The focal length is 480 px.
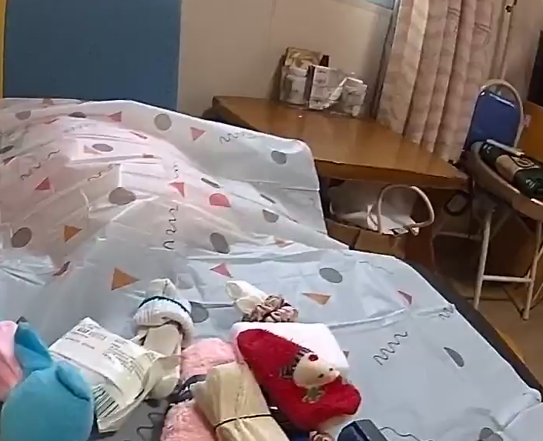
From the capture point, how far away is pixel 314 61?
56.49 inches

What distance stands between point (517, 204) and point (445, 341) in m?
1.180

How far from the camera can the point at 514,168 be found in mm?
1495

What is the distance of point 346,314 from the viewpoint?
53.0cm

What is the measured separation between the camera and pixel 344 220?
3.619 feet

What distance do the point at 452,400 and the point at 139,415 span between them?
31.1 centimetres

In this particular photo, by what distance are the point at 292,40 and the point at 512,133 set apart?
1.076m

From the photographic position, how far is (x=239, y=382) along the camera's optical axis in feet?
1.024

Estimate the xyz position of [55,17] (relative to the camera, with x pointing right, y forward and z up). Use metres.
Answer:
(-0.422, 0.860, 0.447)

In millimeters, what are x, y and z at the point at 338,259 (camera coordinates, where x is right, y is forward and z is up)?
(91, 630, -50)

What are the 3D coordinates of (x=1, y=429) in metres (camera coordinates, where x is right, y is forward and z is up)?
(-0.174, 0.253, -0.139)

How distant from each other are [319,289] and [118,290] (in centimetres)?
23.8

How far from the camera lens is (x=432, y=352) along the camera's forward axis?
502 millimetres

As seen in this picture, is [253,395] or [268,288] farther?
[268,288]

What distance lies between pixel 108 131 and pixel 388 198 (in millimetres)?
690

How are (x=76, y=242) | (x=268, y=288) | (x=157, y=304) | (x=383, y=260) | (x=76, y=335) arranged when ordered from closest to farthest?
1. (x=76, y=335)
2. (x=157, y=304)
3. (x=76, y=242)
4. (x=268, y=288)
5. (x=383, y=260)

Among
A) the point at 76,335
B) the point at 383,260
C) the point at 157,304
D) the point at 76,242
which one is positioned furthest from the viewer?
the point at 383,260

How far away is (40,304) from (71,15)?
737 millimetres

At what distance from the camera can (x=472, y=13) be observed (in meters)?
1.345

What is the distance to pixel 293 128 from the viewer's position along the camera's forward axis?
3.787ft

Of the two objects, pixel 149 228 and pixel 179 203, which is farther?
pixel 179 203

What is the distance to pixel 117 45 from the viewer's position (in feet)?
3.063

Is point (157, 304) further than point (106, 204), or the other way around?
point (106, 204)
